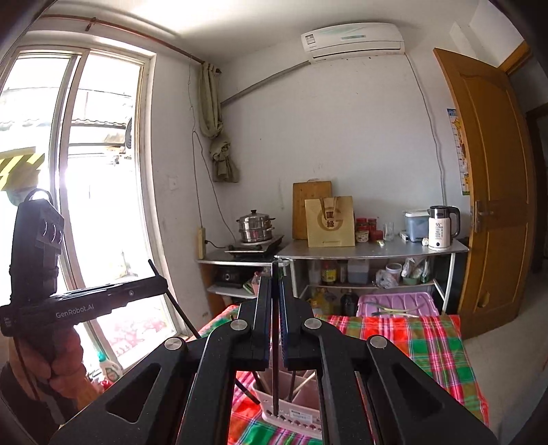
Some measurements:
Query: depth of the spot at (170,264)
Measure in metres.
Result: 1.32
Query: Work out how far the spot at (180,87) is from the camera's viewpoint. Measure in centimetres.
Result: 129
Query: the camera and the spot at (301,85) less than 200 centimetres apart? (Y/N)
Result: Y
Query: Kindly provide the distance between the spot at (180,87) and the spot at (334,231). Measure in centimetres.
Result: 163
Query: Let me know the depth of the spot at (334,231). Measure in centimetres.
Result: 131
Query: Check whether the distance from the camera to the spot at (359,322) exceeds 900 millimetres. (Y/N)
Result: N
